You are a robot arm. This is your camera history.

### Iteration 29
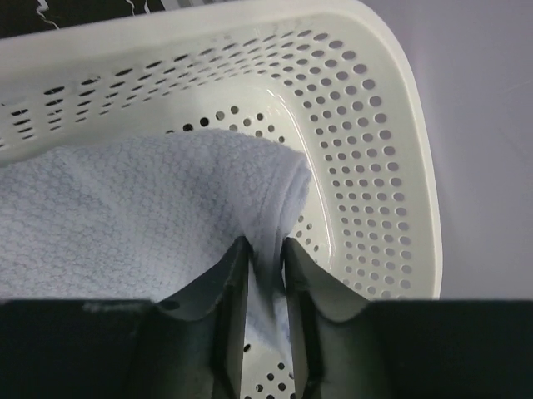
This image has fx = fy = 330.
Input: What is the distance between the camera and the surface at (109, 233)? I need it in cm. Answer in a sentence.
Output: The estimated depth of the surface at (109, 233) from the camera is 15.7 centimeters.
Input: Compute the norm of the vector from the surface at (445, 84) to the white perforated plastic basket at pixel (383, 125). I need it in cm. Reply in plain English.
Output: Straight-line distance, the surface at (445, 84) to the white perforated plastic basket at pixel (383, 125): 4.2 centimeters.
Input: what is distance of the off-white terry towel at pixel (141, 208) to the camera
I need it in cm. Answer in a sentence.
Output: The off-white terry towel at pixel (141, 208) sits 15.7 centimeters from the camera.
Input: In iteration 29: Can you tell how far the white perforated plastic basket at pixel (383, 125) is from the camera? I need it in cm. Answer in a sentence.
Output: The depth of the white perforated plastic basket at pixel (383, 125) is 21.5 centimeters.

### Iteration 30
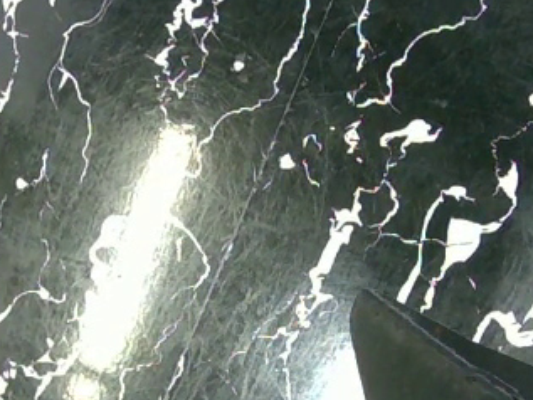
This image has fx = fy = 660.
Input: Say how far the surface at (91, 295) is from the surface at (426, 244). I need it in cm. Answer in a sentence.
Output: The estimated distance from the surface at (426, 244) to the surface at (91, 295) is 15.9 centimeters.
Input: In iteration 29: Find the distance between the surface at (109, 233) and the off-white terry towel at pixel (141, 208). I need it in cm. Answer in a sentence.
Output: The segment joining the surface at (109, 233) and the off-white terry towel at pixel (141, 208) has a length of 2.0 centimeters.
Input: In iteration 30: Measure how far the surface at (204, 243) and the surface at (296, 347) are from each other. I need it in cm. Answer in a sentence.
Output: The surface at (296, 347) lies at a distance from the surface at (204, 243) of about 6.3 centimeters.
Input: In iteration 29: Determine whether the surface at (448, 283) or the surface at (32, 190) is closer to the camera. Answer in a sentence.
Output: Looking at the surface at (448, 283) and the surface at (32, 190), the camera sits closer to the surface at (32, 190).
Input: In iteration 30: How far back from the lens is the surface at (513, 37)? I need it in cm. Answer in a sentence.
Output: Measured from the camera, the surface at (513, 37) is 28.0 centimeters away.
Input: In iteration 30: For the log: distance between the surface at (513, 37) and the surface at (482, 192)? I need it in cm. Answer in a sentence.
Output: The vector from the surface at (513, 37) to the surface at (482, 192) has a length of 6.3 centimeters.
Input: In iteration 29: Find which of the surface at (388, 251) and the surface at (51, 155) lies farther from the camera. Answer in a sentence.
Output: Ranking the surface at (388, 251) and the surface at (51, 155) by depth, the farther comes out as the surface at (388, 251).
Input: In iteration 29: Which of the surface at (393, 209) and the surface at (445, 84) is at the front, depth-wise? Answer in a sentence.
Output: Out of the surface at (393, 209) and the surface at (445, 84), closest to the camera is the surface at (445, 84).
